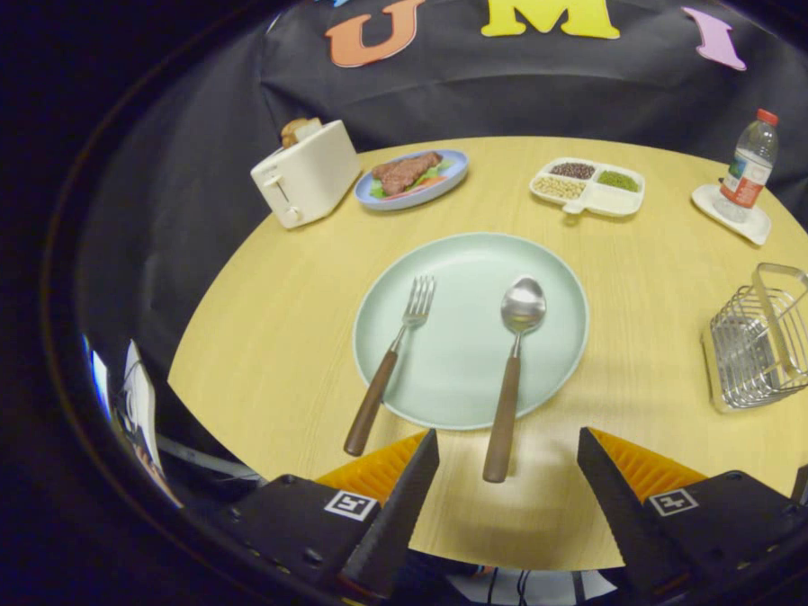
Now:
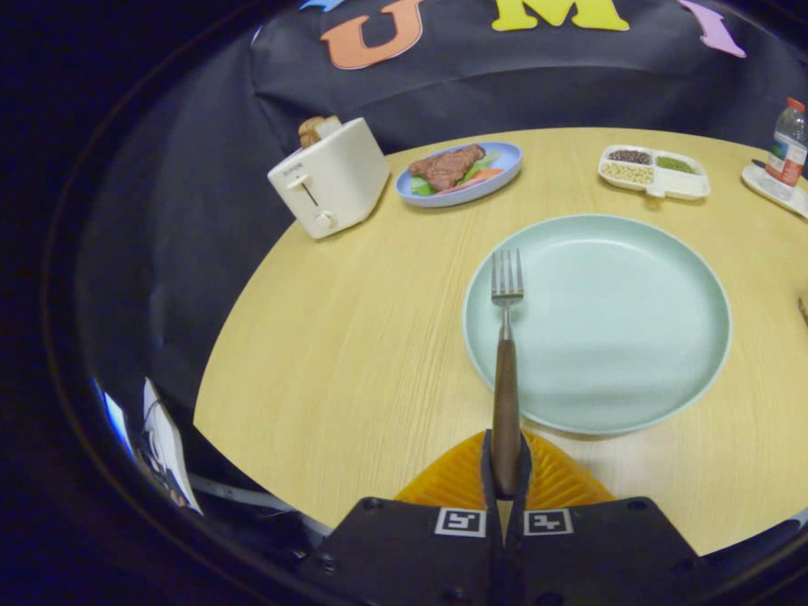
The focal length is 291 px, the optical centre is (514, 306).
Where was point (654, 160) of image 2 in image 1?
[596, 175]
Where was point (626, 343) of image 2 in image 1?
[481, 347]
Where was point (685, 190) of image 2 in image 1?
[610, 207]
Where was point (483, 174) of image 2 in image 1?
[430, 182]
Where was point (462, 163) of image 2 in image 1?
[414, 170]
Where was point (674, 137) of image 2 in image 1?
[638, 151]
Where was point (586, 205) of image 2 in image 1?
[505, 218]
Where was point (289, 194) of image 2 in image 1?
[266, 190]
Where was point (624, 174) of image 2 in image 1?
[554, 189]
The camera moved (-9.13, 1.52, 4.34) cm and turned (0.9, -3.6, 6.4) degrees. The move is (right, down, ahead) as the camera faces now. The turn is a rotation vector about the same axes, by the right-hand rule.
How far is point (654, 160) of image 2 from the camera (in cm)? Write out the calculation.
Match in image 1: (596, 175)
Lens distortion: too large to triangulate
Estimated depth ≈ 36.6 cm
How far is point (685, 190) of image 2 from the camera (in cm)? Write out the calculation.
Match in image 1: (610, 207)
Lens distortion: too large to triangulate
Estimated depth ≈ 30.2 cm
